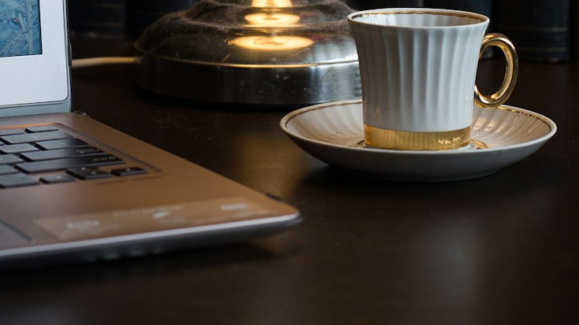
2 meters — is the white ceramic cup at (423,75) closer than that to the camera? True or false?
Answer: True
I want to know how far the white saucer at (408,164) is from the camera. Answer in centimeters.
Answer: About 94.2 centimeters
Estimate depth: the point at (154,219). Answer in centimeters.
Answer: About 86.3 centimeters
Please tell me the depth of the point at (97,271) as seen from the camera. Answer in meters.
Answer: About 0.850 meters
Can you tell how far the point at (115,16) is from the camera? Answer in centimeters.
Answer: About 132.0 centimeters
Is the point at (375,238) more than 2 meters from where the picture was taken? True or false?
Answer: False
